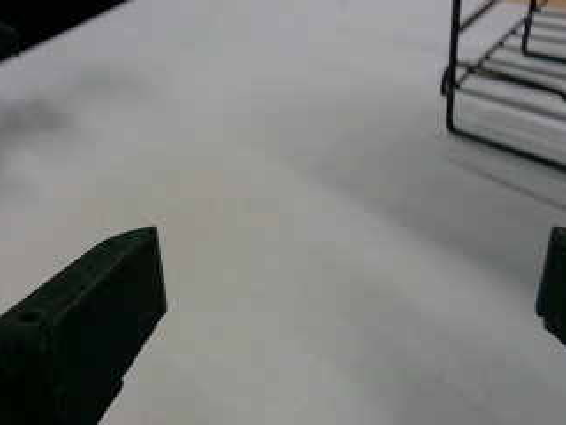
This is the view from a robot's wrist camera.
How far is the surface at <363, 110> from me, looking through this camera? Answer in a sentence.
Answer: The surface at <363, 110> lies at roughly 27.8 cm from the camera.
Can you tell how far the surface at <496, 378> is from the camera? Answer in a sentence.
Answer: From the viewpoint of this photo, the surface at <496, 378> is 14.5 cm away.
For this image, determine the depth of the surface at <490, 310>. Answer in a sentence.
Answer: The surface at <490, 310> has a depth from the camera of 16.3 cm.
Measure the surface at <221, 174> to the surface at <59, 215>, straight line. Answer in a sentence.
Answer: Measured point to point, the surface at <221, 174> and the surface at <59, 215> are 11.9 cm apart.
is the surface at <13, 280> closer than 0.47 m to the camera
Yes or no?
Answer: Yes.
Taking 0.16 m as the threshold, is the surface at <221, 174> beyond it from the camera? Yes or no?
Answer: Yes.
